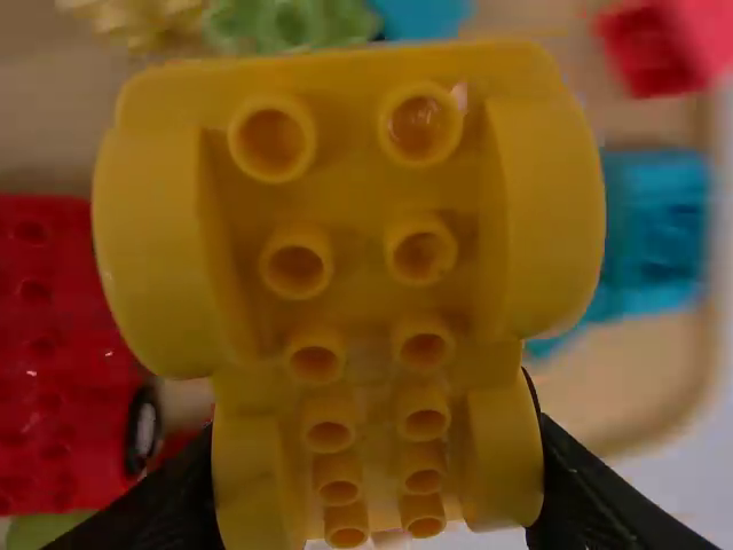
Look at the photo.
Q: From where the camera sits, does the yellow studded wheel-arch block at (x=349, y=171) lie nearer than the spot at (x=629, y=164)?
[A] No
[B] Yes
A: B
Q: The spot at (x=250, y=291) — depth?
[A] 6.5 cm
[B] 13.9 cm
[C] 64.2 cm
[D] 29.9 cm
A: A
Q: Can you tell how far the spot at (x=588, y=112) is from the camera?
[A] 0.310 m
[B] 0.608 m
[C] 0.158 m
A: C
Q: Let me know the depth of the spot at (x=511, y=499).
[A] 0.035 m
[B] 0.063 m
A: B
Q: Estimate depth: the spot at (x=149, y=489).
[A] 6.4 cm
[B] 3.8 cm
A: A
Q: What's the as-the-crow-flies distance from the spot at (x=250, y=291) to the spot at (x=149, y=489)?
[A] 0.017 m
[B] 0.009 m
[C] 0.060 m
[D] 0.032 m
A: D
